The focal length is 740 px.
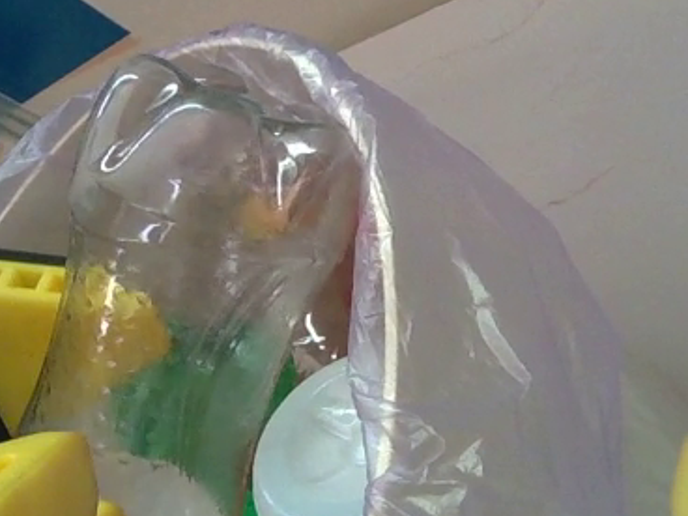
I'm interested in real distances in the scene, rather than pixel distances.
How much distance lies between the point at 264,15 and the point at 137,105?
2.020 ft

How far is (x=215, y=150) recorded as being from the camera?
0.146m

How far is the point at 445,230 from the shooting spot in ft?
0.461

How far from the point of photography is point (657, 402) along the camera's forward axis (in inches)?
15.49

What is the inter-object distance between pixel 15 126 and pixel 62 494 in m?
0.966

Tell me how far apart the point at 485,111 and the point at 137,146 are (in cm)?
45.1

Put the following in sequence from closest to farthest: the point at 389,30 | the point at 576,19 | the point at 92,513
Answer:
1. the point at 92,513
2. the point at 576,19
3. the point at 389,30

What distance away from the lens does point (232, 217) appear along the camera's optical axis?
14.9 centimetres

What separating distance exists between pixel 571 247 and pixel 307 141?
35.5cm

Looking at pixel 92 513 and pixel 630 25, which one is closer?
pixel 92 513

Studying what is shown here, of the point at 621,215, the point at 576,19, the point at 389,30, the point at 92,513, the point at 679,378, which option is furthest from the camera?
the point at 389,30

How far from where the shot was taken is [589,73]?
1.657 feet

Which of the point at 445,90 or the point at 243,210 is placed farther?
the point at 445,90

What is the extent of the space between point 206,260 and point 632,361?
327 millimetres

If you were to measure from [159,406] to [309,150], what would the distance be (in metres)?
0.064

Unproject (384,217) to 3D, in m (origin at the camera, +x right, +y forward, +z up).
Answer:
(0.007, 0.134, 0.007)

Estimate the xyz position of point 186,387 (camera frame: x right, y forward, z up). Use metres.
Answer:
(-0.034, 0.160, -0.028)

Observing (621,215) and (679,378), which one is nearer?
(679,378)

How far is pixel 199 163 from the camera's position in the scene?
146 millimetres

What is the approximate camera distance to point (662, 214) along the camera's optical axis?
1.412ft

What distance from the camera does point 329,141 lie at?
14.5cm

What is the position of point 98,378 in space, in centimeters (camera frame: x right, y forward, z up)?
(-5.2, 15.8, -2.5)

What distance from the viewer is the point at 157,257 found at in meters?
0.151
